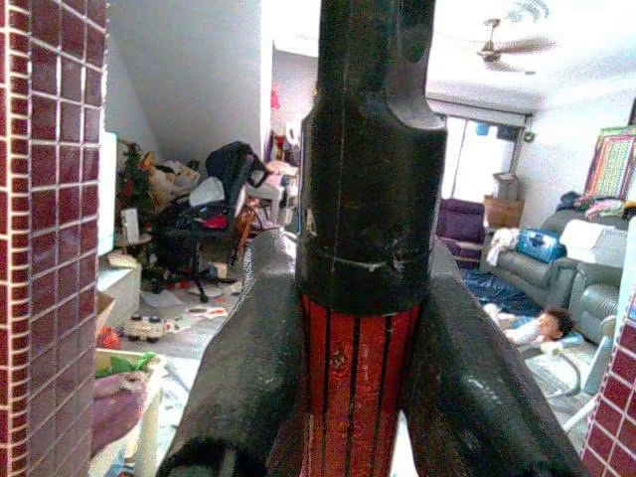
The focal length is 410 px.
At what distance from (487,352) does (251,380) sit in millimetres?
33

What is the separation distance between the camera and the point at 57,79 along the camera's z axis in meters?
0.405

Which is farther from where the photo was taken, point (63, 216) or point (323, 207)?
point (63, 216)

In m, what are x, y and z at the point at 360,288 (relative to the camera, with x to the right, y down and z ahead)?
(0.006, 0.008, 0.062)

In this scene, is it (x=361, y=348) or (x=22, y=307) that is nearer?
(x=361, y=348)

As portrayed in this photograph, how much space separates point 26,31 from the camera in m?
0.357

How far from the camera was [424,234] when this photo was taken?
62mm

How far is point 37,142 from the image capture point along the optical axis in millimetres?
391

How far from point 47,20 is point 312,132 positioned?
1.477 feet

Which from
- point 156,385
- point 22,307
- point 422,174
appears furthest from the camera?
point 156,385

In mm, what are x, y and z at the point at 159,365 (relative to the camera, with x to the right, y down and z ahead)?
(-434, 340, 1086)

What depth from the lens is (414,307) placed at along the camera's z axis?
0.066 metres

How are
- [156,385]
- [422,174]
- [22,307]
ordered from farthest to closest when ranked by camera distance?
[156,385]
[22,307]
[422,174]

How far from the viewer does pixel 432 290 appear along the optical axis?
70mm

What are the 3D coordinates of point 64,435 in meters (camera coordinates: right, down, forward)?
(-0.344, 0.264, 0.541)

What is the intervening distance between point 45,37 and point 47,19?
17 mm

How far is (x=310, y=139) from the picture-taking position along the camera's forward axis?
61 millimetres

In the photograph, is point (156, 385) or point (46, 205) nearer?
point (46, 205)

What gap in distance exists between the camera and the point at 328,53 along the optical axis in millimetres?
60

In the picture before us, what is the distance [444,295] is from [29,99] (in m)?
0.441

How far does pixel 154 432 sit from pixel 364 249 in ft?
4.301

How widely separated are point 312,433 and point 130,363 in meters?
1.152

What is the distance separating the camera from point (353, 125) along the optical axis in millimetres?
57
